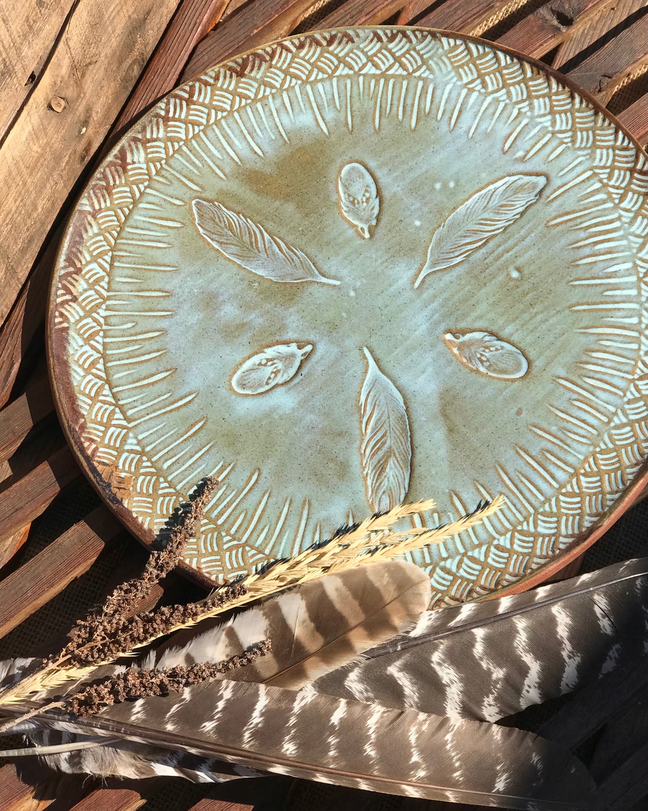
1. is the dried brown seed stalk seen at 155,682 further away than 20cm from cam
yes
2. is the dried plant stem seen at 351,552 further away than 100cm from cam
no
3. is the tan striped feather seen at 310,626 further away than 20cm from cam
yes
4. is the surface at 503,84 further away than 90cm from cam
no
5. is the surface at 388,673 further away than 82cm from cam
no
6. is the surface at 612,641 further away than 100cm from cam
no
